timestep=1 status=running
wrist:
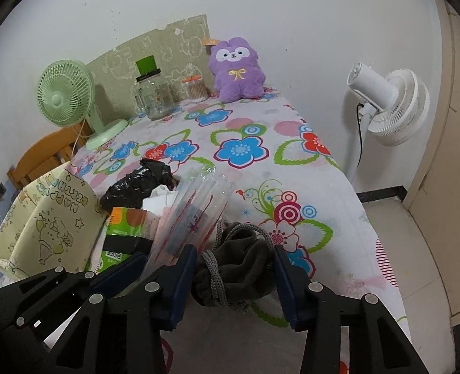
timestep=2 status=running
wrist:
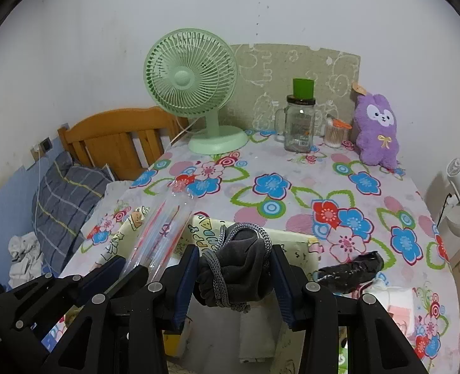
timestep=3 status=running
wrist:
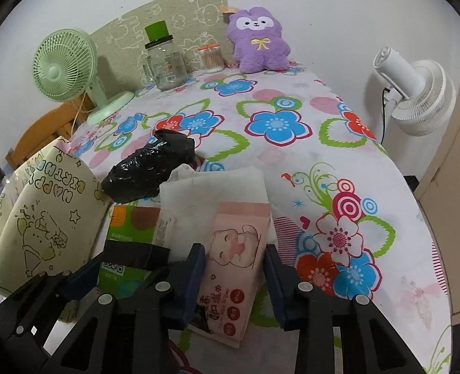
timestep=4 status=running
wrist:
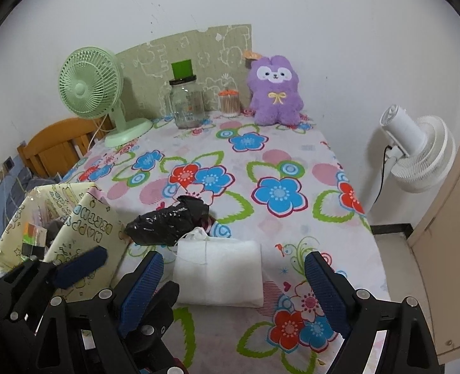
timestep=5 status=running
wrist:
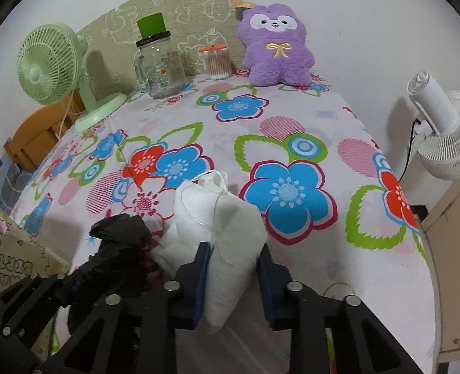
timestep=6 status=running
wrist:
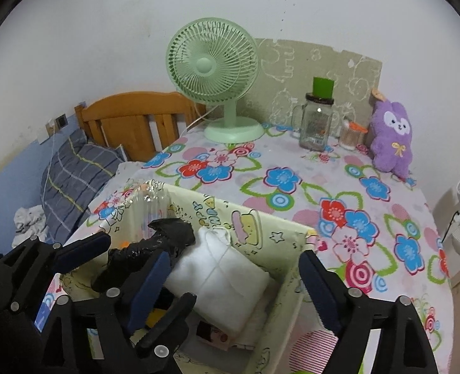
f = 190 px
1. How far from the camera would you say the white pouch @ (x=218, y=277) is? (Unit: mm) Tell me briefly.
Roughly 158 millimeters.
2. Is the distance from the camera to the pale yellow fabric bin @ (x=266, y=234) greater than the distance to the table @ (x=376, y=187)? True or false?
False
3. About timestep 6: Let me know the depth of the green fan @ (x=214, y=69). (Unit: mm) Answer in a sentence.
It's 354 millimeters away.
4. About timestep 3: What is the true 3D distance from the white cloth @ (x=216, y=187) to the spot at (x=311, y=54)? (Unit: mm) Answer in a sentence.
My estimate is 590 millimeters.
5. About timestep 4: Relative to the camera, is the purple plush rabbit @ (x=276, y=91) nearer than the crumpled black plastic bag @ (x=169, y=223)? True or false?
False
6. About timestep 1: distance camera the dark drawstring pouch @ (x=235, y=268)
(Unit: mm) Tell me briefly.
Roughly 108 millimeters from the viewpoint.
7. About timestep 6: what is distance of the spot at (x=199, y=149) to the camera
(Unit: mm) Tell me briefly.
Maybe 493 millimeters.
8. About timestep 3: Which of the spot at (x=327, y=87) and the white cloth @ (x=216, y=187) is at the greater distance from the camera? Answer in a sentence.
The spot at (x=327, y=87) lies farther out.
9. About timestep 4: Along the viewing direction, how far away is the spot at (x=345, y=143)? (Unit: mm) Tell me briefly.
622 millimeters, roughly.
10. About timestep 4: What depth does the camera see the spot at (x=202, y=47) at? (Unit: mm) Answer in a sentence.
The camera is 479 millimeters from the spot at (x=202, y=47).
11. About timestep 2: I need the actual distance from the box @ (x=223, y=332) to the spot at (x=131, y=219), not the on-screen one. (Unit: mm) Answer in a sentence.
I'd say 162 millimeters.
